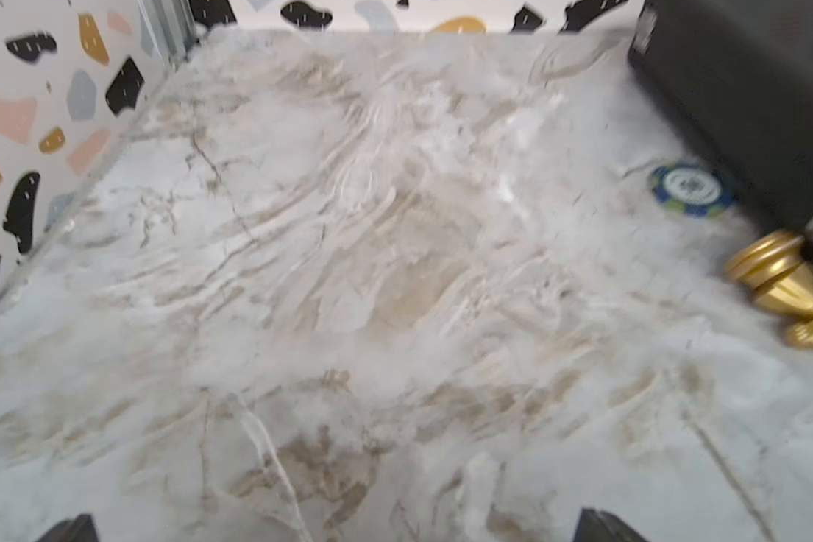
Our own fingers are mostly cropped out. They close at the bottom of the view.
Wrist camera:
<question>How far ahead, along the approach direction, is the gold trinket @ column 786, row 294 from the gripper fingers? Use a full sentence.</question>
<answer>The approach depth from the fingertips to the gold trinket @ column 786, row 294 is about 116 mm.</answer>
<question>How far past the fingertips, in the pointing direction, is the blue poker chip @ column 687, row 190? Use a full sentence.</question>
<answer>The fingertips would come level with the blue poker chip @ column 687, row 190 after a forward move of 192 mm.</answer>
<question>L/R offset to the gold trinket @ column 786, row 294 from the tips? Use a full sentence.</question>
<answer>For the fingers to line up with the gold trinket @ column 786, row 294, the hand should shift 188 mm to the right.</answer>
